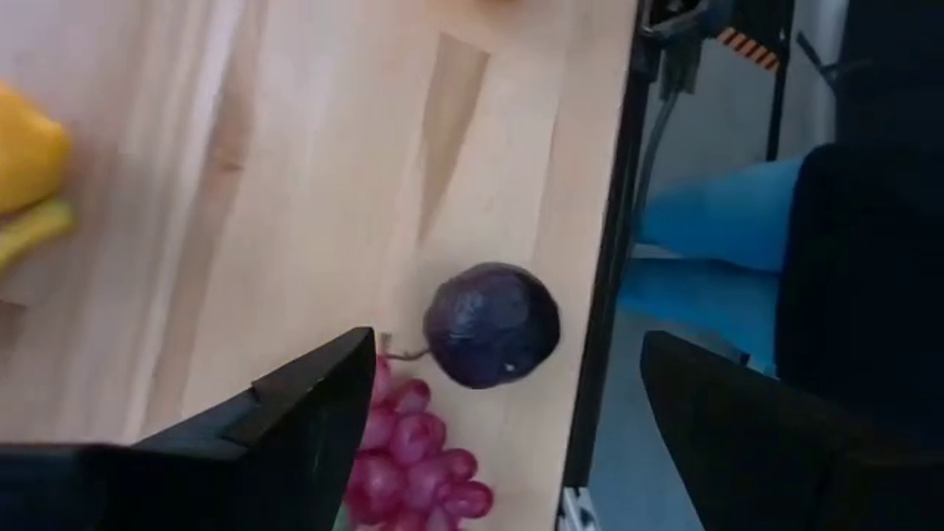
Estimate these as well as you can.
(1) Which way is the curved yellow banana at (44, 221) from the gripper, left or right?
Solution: Left, as far as I can tell.
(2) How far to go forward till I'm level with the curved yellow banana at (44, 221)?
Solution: 6.4 cm forward.
